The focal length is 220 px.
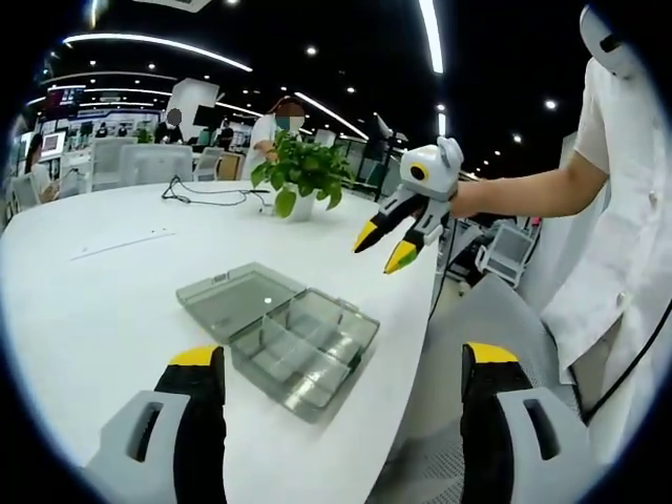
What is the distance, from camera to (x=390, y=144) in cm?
206.9

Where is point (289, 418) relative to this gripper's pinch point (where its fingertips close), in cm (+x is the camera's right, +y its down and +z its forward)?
(-5.4, 10.6, 5.1)

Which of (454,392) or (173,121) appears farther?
(173,121)

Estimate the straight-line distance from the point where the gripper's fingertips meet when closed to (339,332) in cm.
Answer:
20.2

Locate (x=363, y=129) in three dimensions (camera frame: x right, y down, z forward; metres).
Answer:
(0.603, -3.166, 5.174)

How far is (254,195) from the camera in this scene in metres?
0.950

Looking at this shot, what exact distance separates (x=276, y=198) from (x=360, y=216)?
0.575 meters

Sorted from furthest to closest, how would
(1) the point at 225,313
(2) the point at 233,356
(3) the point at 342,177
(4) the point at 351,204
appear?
1. (4) the point at 351,204
2. (3) the point at 342,177
3. (1) the point at 225,313
4. (2) the point at 233,356

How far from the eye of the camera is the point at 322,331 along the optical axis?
0.994ft

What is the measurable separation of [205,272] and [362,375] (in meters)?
0.307

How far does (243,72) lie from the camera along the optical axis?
340.3 cm

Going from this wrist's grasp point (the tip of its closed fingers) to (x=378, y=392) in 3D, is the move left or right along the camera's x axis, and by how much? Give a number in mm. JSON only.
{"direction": "right", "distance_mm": 42}

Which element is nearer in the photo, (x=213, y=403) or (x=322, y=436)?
(x=213, y=403)

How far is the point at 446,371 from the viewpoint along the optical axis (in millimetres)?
247

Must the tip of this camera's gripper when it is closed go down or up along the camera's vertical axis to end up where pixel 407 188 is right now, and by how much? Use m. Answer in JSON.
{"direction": "up", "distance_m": 0.152}

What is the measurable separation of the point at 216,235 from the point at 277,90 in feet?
18.015

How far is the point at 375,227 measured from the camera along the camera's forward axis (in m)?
0.303

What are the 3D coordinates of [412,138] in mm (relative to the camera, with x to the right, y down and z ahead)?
(1837, -2896, 4974)

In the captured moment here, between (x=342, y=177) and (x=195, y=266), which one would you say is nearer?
(x=195, y=266)

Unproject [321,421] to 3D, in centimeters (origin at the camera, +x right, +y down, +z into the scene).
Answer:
(-1.9, 17.2, 17.3)

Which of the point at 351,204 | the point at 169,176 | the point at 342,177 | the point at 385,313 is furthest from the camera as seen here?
the point at 351,204

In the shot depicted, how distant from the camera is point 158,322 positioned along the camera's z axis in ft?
0.663

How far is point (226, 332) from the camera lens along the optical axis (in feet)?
0.687

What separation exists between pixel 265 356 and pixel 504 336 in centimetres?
30.2

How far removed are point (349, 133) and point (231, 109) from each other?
10.721 ft

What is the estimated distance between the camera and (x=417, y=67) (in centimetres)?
243.9

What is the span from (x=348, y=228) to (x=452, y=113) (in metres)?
4.310
